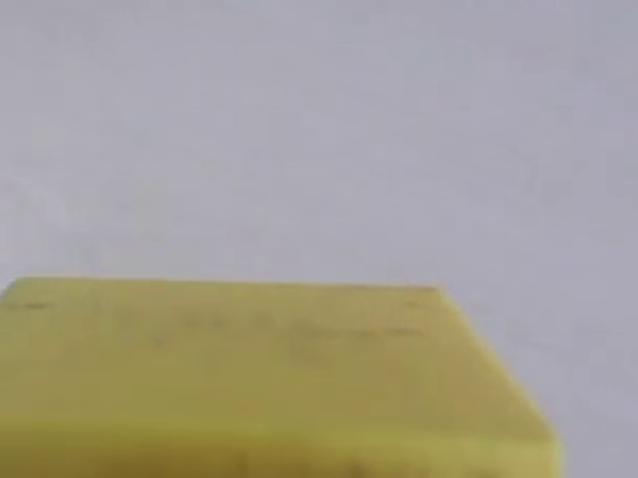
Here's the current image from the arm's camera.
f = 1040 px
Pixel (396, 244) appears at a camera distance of 288 millimeters.
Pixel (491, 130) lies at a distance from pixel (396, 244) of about 39 millimeters.
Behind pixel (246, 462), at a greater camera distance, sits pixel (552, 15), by 205 millimeters.
